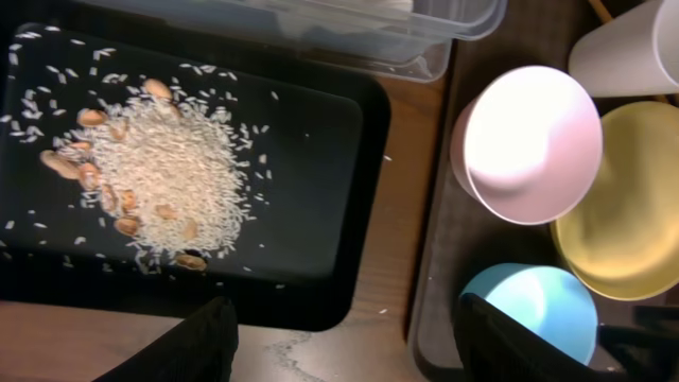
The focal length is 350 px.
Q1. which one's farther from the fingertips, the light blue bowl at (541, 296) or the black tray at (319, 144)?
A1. The light blue bowl

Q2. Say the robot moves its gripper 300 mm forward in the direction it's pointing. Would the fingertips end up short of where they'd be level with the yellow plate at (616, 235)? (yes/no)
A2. No

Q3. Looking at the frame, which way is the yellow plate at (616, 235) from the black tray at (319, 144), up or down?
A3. Down

